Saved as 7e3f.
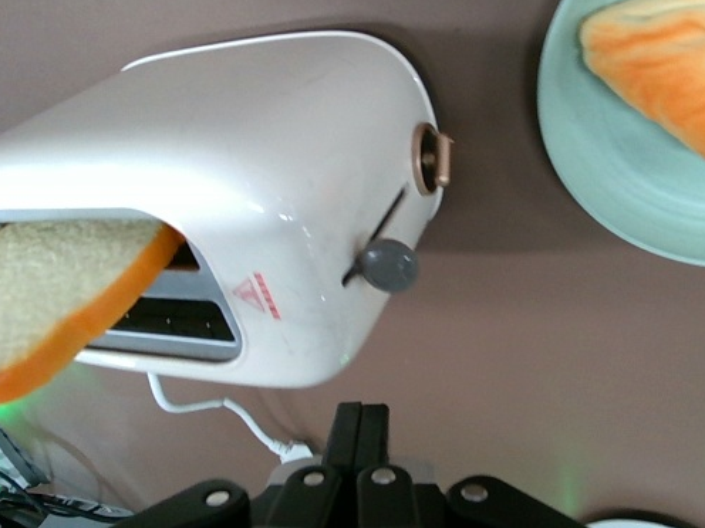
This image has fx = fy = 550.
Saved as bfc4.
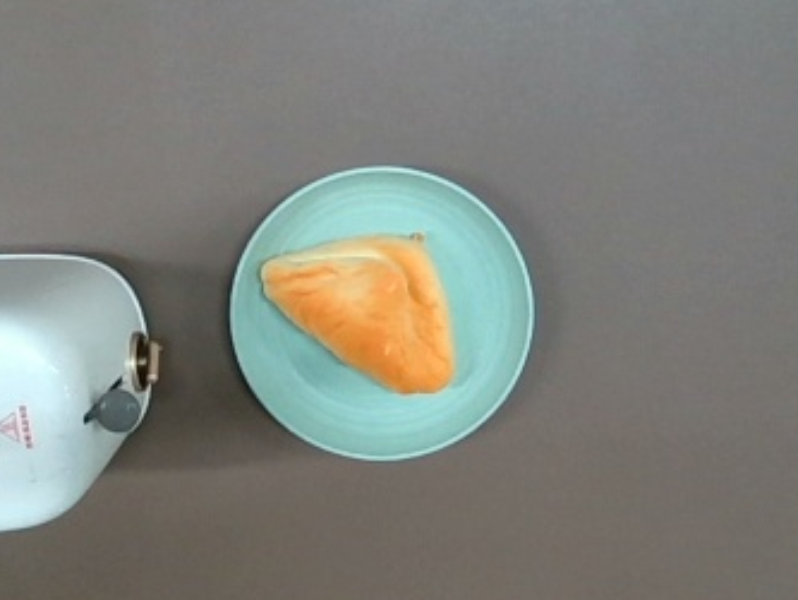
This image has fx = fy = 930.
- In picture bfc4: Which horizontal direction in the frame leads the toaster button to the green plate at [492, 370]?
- right
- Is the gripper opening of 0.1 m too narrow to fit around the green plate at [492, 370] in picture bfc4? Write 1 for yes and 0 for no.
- 1
